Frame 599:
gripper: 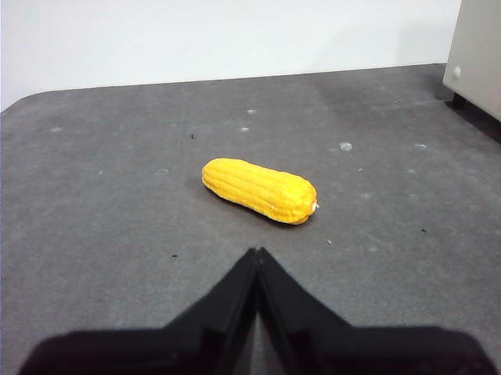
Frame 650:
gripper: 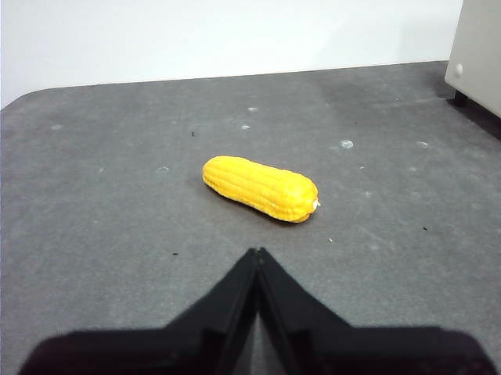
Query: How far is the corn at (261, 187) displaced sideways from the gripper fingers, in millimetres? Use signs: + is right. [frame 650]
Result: +4
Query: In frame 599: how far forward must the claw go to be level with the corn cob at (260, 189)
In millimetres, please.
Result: 195
